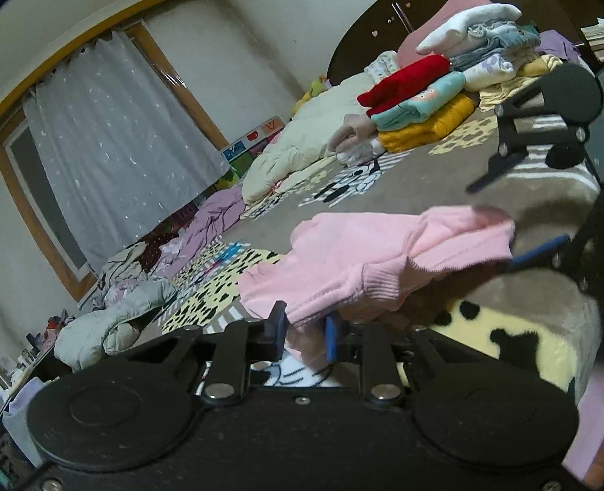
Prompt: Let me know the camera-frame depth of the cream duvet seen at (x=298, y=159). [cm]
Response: Around 116.3 cm.

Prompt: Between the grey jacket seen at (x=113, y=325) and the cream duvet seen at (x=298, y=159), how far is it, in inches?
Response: roughly 37.4 in

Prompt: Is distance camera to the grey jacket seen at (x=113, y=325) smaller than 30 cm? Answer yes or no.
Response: No.

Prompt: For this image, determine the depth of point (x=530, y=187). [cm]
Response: The camera is 21.5 cm from point (x=530, y=187).

